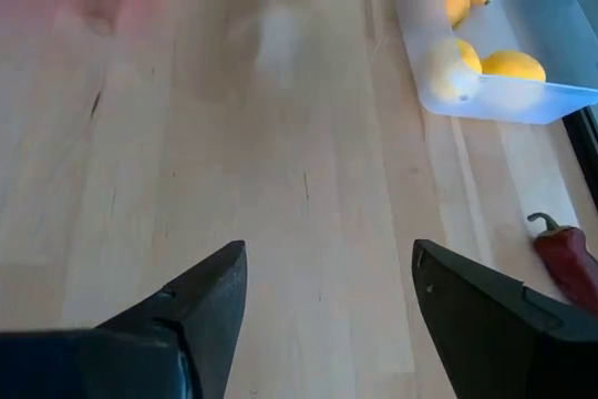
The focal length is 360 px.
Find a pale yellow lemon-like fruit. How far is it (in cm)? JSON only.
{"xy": [452, 71], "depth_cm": 31.5}
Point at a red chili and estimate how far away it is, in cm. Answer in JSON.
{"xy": [583, 278], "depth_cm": 29.5}
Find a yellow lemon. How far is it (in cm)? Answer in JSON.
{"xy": [508, 62], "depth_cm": 35.0}
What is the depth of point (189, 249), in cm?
24.8
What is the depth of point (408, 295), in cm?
27.8
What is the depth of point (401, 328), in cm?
26.6
